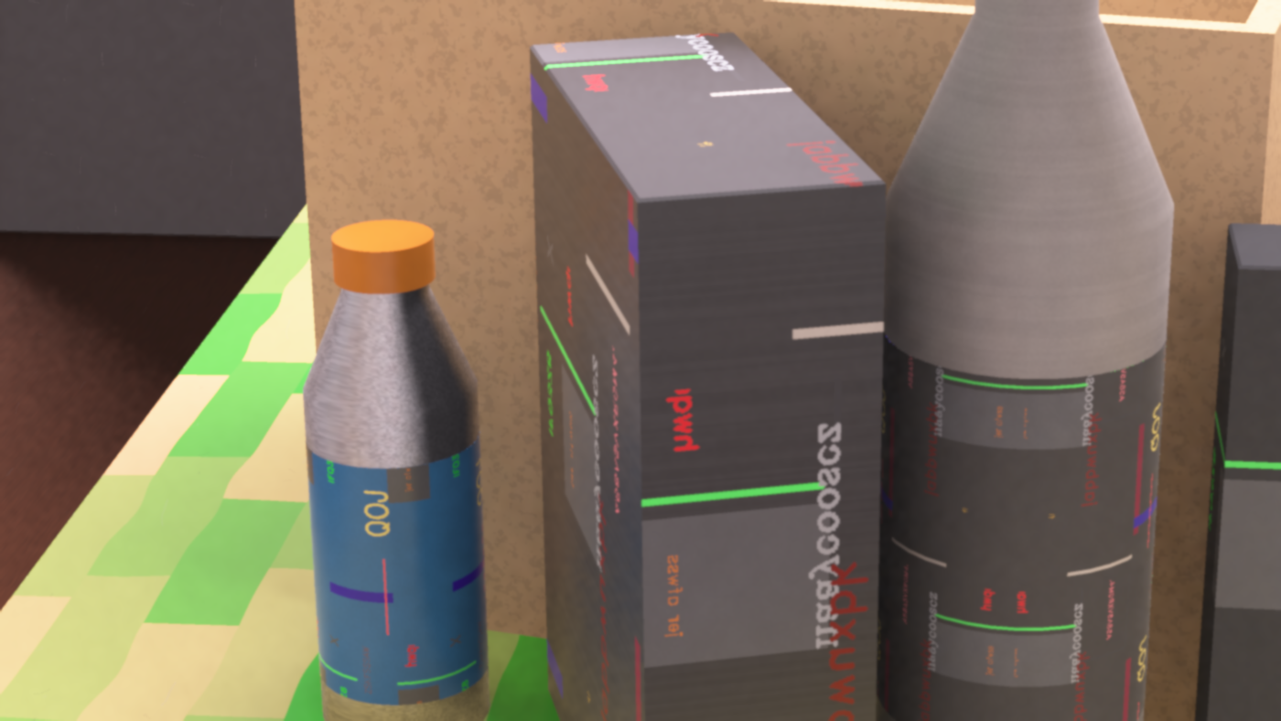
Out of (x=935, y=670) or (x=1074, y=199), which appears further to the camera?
(x=935, y=670)

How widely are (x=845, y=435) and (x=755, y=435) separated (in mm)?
23

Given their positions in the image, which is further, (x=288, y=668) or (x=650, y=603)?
(x=288, y=668)

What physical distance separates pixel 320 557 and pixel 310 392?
5.2cm

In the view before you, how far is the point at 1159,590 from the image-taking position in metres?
0.81

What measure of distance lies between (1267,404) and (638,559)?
18.2 centimetres

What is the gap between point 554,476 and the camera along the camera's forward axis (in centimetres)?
80.1

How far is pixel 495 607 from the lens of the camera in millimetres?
889

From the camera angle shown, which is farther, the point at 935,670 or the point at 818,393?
the point at 935,670

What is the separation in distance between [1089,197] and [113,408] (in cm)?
228.1

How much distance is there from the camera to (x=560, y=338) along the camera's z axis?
2.516ft

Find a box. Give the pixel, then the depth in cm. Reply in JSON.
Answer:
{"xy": [705, 388], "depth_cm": 65.6}

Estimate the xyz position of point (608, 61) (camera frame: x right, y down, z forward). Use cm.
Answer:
(-0.9, -8.4, 75.7)

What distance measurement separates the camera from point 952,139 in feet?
2.26

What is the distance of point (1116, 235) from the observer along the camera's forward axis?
0.68 meters

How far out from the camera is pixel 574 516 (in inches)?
30.31

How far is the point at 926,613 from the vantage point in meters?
0.73

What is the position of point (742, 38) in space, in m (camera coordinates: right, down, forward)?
(0.030, -0.095, 0.792)
